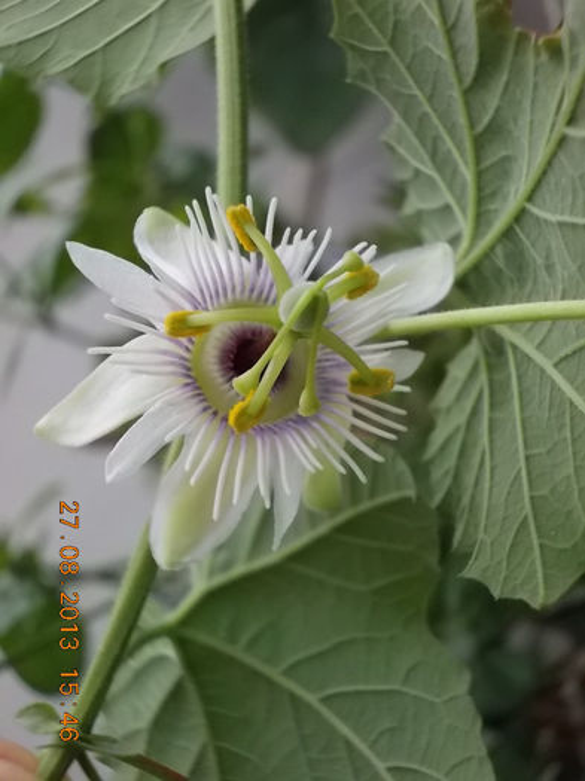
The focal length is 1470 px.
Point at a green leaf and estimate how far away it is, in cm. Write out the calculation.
Location: (308, 656)
Endpoints: (100, 728), (424, 615)
Apparent size = √((424 - 100)² + (728 - 615)²) = 343 px
True size ≈ 5.6 cm
Depth = focal length × true size / apparent size = 1470 × 5.6 / 343 = 24.0 cm
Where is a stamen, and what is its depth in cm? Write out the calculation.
Location: (216, 319)
Endpoints: (165, 325), (276, 313)
Apparent size = √((276 - 165)² + (325 - 313)²) = 112 px
True size ≈ 1.4 cm
Depth = focal length × true size / apparent size = 1470 × 1.4 / 112 = 18.4 cm
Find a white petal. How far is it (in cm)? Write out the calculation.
Location: (103, 402)
Endpoints: (42, 436), (171, 375)
Apparent size = √((171 - 42)² + (436 - 375)²) = 143 px
True size ≈ 1.9 cm
Depth = focal length × true size / apparent size = 1470 × 1.9 / 143 = 19.5 cm
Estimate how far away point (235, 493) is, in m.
0.199
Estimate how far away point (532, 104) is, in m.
0.208
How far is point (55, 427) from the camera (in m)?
0.197
